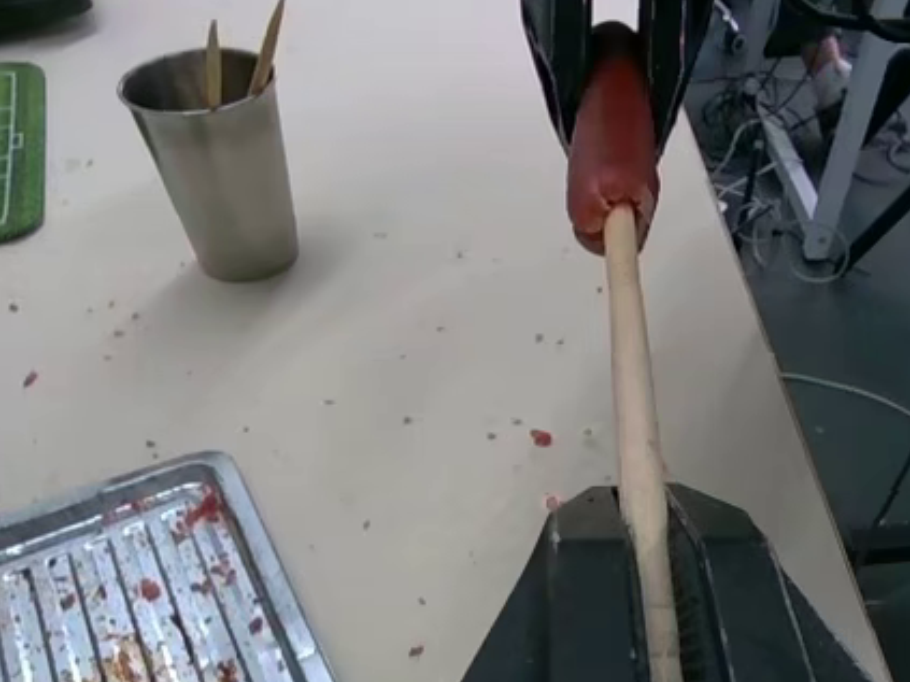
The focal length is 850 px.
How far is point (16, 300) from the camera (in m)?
0.379
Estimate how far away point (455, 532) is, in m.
0.293
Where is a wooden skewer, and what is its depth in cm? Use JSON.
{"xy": [635, 414], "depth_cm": 9.7}
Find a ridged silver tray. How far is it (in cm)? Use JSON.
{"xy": [115, 637], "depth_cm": 25.8}
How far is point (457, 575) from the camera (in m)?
0.280
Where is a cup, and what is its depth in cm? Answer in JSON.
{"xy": [220, 155], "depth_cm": 34.9}
